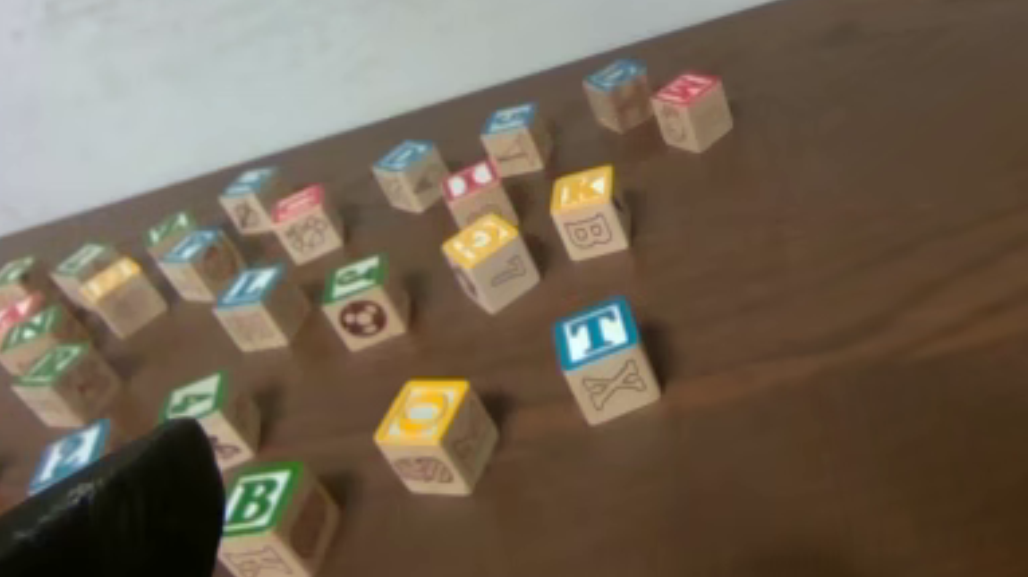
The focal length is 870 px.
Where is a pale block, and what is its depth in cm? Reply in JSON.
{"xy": [280, 508], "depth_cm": 30.2}
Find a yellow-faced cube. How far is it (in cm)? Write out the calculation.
Pixel: (436, 438)
Endpoints: (410, 490), (464, 382)
Apparent span = sqrt((464 - 410)^2 + (490 - 382)^2) = 121 px
True span: about 4.5 cm
Depth = focal length * true span / apparent span = 870 * 4.5 / 121 = 32.4 cm
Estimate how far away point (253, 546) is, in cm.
30.0
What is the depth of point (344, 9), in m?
0.603
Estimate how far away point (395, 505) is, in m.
0.327
